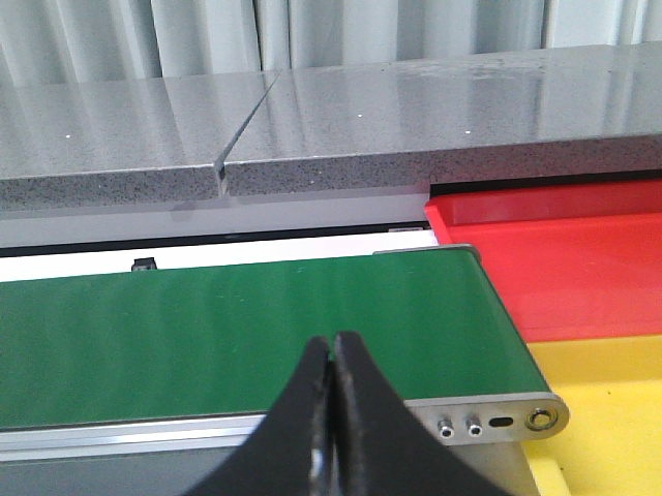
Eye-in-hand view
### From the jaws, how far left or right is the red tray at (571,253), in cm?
right: 22.9 centimetres

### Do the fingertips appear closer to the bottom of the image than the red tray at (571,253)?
yes

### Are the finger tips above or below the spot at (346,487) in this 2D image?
above

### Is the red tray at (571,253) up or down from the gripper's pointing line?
down

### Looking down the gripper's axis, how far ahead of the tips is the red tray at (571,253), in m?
approximately 0.361 metres

